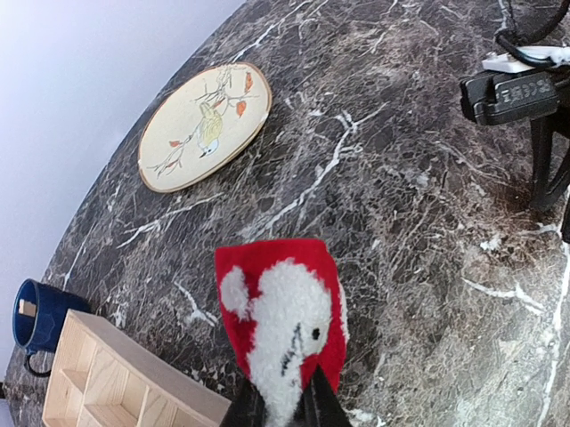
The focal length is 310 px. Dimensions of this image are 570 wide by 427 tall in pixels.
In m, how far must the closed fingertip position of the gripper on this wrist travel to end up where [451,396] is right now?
0.158

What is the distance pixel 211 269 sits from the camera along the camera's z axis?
287 mm

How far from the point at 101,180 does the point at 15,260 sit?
0.227 metres

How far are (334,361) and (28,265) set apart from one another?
582mm

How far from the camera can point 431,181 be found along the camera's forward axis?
0.234m

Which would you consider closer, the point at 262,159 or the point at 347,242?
the point at 347,242

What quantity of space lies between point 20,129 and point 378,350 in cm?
54.7

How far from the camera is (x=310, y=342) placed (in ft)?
0.251

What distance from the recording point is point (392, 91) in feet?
0.943

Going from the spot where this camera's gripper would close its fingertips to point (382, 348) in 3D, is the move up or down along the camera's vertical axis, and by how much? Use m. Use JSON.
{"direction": "down", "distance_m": 0.045}

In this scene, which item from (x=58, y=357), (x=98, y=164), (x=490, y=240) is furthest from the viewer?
(x=98, y=164)

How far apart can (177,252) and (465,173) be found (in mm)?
290

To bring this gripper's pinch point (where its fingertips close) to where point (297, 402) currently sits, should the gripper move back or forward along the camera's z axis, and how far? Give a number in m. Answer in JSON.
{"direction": "back", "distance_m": 0.022}

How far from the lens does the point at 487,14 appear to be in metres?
0.277

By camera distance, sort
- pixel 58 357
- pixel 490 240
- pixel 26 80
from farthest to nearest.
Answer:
pixel 26 80 → pixel 58 357 → pixel 490 240

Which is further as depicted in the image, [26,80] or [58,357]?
[26,80]

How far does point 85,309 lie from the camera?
331 mm

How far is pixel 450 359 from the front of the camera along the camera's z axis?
0.574ft

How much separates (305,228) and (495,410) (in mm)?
216

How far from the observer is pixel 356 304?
221 millimetres

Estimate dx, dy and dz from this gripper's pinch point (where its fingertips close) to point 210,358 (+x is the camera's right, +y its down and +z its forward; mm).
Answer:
(-62, 77, 158)

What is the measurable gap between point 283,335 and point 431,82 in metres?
0.305

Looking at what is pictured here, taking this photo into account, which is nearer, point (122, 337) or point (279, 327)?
point (279, 327)

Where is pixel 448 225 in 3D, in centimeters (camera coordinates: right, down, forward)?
(13.3, 0.8, 21.4)

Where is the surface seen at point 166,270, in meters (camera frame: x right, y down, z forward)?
(-0.120, 0.060, 0.310)

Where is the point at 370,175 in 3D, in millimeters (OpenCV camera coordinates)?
(82, -34, 260)

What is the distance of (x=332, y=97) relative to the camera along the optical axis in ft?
1.035
